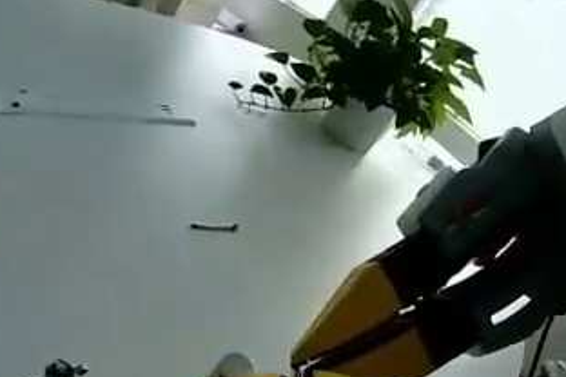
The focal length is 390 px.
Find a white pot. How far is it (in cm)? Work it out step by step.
Location: (358, 127)
Edges: (330, 109), (382, 135)
Apparent size = sqrt((382 - 330)^2 + (135 - 109)^2) = 58 px
Physical size ≈ 12.7 cm
Distance from the camera = focal length * physical size / apparent size = 390 * 12.7 / 58 = 85.4 cm
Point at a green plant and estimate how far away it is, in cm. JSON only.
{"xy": [398, 64], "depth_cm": 72.5}
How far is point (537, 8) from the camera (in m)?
1.879
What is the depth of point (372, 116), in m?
0.788
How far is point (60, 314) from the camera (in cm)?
20.9
